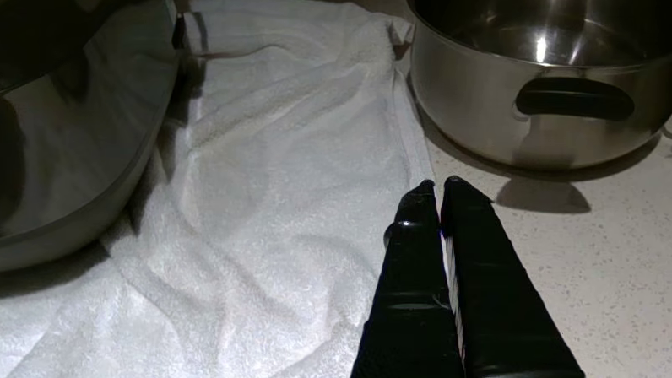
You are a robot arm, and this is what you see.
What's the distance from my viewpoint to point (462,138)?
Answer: Around 17.6 inches
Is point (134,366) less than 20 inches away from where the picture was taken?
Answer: Yes
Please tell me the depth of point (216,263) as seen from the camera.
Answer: Around 15.4 inches
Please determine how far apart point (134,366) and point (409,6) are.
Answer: Around 12.6 inches
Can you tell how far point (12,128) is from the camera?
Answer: Around 12.3 inches
